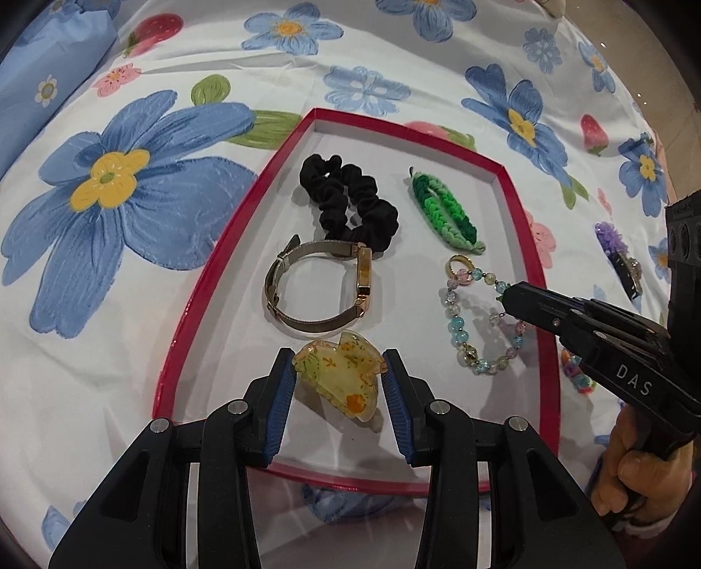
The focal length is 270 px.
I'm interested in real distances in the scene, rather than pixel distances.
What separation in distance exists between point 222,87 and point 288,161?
0.534 ft

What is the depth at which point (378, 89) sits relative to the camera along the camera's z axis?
27.9 centimetres

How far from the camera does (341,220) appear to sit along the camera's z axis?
0.167m

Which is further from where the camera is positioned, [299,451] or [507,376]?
[507,376]

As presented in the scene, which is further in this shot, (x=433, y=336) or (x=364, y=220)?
(x=364, y=220)

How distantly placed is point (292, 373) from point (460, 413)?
0.221ft

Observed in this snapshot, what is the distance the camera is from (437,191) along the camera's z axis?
0.681 ft

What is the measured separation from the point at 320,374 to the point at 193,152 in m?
0.201

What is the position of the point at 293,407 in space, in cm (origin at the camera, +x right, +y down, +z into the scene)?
(-2.2, 5.9, 12.3)

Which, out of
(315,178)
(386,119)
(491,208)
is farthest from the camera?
(386,119)

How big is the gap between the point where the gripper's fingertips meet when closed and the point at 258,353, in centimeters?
4.1

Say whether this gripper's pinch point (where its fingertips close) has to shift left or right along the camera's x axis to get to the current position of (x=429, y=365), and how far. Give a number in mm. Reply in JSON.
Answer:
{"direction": "right", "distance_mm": 53}

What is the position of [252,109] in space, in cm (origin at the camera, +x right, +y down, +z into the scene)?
(-8.7, -18.2, 22.1)

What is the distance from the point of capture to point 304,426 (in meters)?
0.119

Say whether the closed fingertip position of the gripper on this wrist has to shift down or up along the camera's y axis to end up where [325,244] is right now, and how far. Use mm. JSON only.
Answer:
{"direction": "up", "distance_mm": 61}

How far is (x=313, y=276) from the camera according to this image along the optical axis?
0.531 ft

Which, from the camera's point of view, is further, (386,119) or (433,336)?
(386,119)

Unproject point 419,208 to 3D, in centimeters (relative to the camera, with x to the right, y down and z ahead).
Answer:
(6.6, -6.4, 20.7)

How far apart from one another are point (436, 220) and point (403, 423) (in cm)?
16.3

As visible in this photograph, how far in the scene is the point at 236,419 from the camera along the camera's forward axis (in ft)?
0.231

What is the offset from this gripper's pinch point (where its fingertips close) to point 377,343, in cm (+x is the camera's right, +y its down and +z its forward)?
(2.2, -0.4, 1.7)

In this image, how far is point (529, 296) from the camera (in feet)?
0.410

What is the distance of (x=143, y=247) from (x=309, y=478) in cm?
15.7

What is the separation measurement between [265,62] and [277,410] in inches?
14.91

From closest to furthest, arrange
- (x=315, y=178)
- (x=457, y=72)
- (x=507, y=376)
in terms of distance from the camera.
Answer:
1. (x=507, y=376)
2. (x=315, y=178)
3. (x=457, y=72)

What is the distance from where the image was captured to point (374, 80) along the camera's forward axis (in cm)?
27.7

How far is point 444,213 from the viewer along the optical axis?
0.199 m
